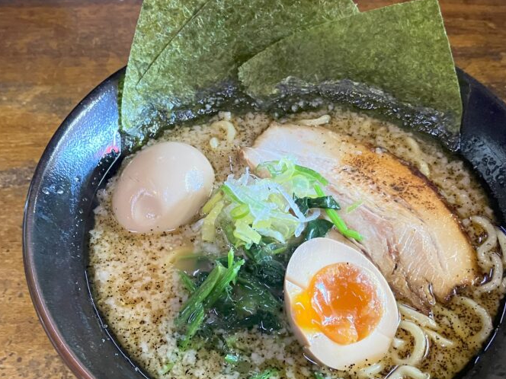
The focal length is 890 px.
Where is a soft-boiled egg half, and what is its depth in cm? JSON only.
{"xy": [339, 304], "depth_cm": 35.3}
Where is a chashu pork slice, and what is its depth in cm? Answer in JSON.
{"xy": [382, 210], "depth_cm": 39.1}
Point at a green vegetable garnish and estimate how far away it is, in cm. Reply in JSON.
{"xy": [206, 297], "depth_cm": 35.7}
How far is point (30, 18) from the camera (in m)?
0.488
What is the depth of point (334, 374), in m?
0.349
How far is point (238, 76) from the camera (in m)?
0.425
